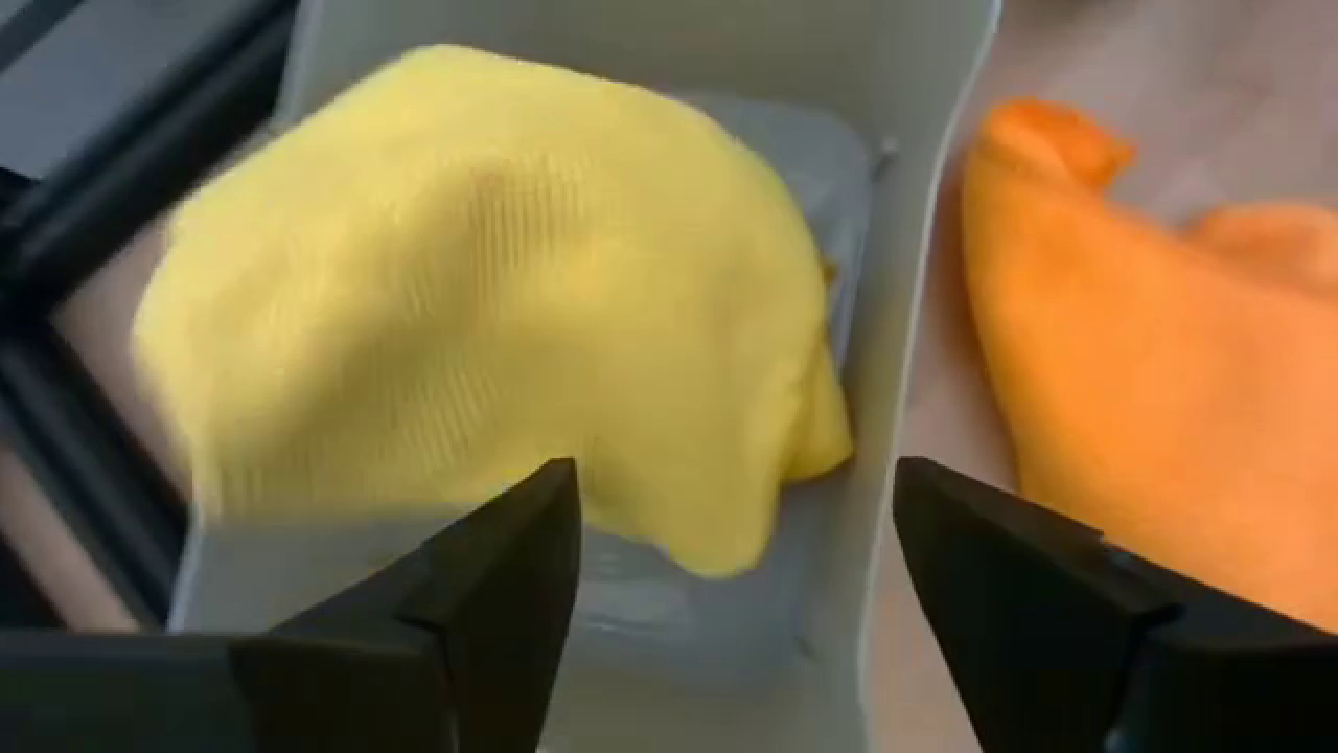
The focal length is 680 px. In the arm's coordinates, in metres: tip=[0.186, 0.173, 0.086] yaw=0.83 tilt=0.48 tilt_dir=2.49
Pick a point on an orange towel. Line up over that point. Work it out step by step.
Orange towel: at (1159, 331)
Going straight down, the gripper lands at: (730, 493)
Offset right in the picture ~ 0.111 m
Offset up in the picture ~ 0.040 m
Picture right, in the arm's axes = (cos(yaw), sin(yaw)) = (cos(0.83), sin(0.83)) = (0.675, 0.738)
Picture up, in the arm's axes = (-sin(yaw), cos(yaw)) = (-0.738, 0.675)
Move = offset right * picture right + offset up * picture up = 0.111 * (0.675, 0.738) + 0.040 * (-0.738, 0.675) = (0.045, 0.109) m
Goal = tip + move = (0.186, 0.173) + (0.045, 0.109) = (0.231, 0.282) m
Length of the move = sqrt(0.045**2 + 0.109**2) = 0.118 m
Lined up already (within 0.02 m)? 0.118 >= 0.02, so no
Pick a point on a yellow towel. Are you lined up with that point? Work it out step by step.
Yellow towel: at (490, 283)
Going straight down, the gripper lands at: (730, 493)
Offset right in the picture ~ -0.046 m
Offset up in the picture ~ 0.040 m
Picture right, in the arm's axes = (cos(yaw), sin(yaw)) = (cos(0.83), sin(0.83)) = (0.675, 0.738)
Picture up, in the arm's axes = (-sin(yaw), cos(yaw)) = (-0.738, 0.675)
Move = offset right * picture right + offset up * picture up = -0.046 * (0.675, 0.738) + 0.040 * (-0.738, 0.675) = (-0.061, -0.007) m
Goal = tip + move = (0.186, 0.173) + (-0.061, -0.007) = (0.125, 0.166) m
Length of the move = sqrt((-0.061)**2 + (-0.007)**2) = 0.061 m
Lined up (within 0.02 m)? 0.061 >= 0.02, so no
